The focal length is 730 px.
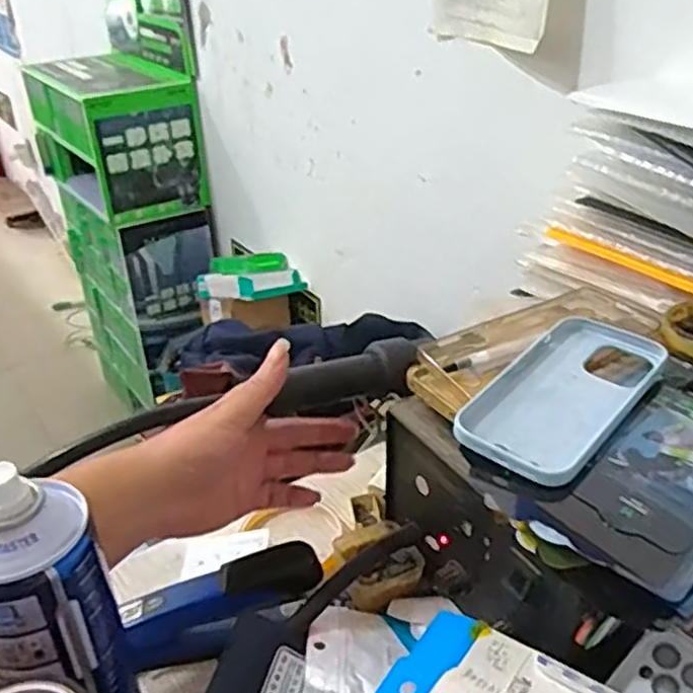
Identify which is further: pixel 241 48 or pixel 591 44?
pixel 241 48

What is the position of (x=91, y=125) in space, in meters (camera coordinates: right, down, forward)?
(-0.502, -0.435, 1.475)

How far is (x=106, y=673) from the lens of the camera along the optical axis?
367mm

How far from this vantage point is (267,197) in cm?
142.8

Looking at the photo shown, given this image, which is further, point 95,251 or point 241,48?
point 95,251

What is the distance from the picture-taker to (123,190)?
158.6 cm

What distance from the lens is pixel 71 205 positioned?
70.98 inches

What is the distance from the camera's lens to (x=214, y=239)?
5.417 ft

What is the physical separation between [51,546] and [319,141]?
1.011 meters

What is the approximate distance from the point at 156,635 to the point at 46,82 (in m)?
1.514

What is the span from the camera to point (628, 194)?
62.3 centimetres

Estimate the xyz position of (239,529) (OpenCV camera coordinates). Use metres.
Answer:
(-0.086, 0.147, 0.586)

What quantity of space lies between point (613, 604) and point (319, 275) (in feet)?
3.385

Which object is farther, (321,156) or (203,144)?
(203,144)

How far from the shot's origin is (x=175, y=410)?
0.473 metres

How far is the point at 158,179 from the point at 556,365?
1.303m

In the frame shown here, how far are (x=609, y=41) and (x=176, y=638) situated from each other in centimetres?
64.5

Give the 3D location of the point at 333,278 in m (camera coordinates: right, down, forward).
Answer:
(-0.022, -0.120, 1.303)

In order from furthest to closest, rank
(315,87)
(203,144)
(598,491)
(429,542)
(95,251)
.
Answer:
(95,251), (203,144), (315,87), (429,542), (598,491)

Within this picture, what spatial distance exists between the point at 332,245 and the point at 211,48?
48.4 cm

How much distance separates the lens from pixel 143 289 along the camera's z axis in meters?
1.635

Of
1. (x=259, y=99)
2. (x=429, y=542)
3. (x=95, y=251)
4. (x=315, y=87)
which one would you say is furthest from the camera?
(x=95, y=251)

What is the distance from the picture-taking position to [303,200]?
52.08 inches
